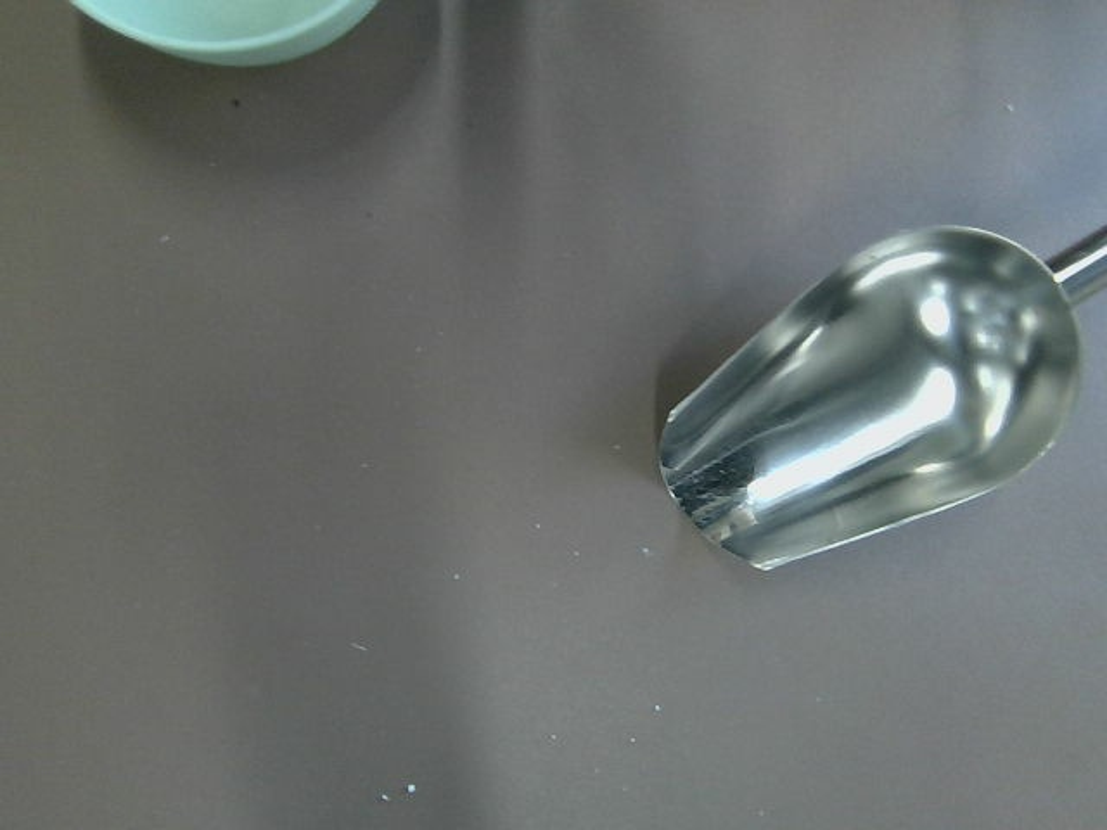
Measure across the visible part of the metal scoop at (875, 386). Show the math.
True size ≈ 14.9 cm
Edge pixels: (660, 462), (1073, 318)
Size in the image = sqrt((1073 - 660)^2 + (462 - 318)^2) = 437 px
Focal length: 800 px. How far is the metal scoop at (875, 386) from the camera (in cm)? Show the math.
Depth = focal length * true size / size in the image = 800 * 14.9 / 437 = 27.3 cm
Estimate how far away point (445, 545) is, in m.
0.31
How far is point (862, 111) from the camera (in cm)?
31.1
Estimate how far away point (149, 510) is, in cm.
30.9
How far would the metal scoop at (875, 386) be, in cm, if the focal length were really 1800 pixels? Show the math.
Depth = focal length * true size / size in the image = 1800 * 14.9 / 437 = 61.4 cm
